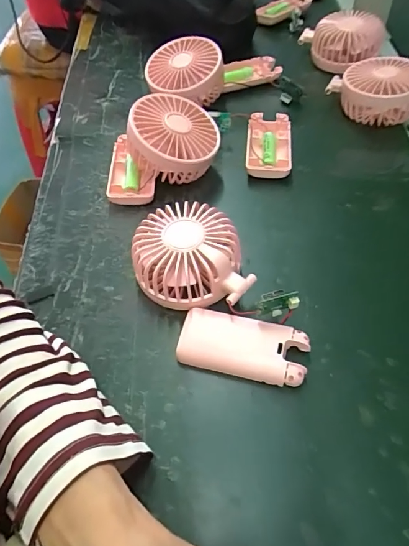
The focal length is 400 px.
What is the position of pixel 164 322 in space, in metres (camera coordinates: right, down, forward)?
(-0.032, 0.040, 0.327)

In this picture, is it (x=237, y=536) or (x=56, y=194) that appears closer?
(x=237, y=536)

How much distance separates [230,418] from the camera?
0.281 m

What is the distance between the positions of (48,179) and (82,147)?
0.054 meters

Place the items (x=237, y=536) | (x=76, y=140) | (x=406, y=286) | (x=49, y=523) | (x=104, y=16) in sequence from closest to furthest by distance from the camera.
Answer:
(x=49, y=523)
(x=237, y=536)
(x=406, y=286)
(x=76, y=140)
(x=104, y=16)

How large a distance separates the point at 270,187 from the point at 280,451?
0.831ft

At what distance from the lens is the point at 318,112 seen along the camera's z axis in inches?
18.76

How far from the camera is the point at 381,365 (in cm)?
29.9

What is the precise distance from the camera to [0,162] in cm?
175.5

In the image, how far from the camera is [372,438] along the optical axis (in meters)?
0.266

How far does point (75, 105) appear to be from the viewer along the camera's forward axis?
492 mm

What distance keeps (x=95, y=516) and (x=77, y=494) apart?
0.045ft

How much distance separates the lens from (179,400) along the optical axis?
0.290 m

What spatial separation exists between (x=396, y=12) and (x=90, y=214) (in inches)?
34.43

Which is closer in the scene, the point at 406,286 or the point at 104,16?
the point at 406,286

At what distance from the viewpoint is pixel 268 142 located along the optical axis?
41.9 centimetres

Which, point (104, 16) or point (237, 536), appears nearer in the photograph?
point (237, 536)

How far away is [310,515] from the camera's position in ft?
0.803

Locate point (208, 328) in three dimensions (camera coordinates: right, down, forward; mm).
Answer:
(3, 42, 309)

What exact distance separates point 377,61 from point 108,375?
0.449 meters

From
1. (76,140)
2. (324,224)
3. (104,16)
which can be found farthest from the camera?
(104,16)

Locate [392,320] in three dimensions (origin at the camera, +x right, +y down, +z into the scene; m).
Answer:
(0.151, 0.038, 0.321)

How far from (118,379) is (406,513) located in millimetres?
208
